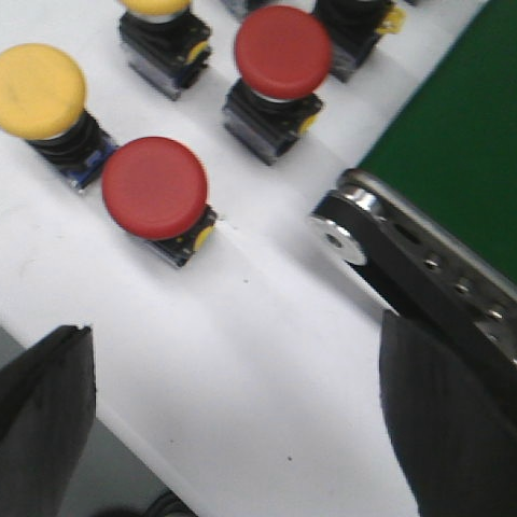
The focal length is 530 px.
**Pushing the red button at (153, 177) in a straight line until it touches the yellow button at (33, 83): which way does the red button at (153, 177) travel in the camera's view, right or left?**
left

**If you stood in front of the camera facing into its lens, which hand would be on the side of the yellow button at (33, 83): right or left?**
right

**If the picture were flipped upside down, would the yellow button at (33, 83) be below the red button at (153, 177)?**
yes

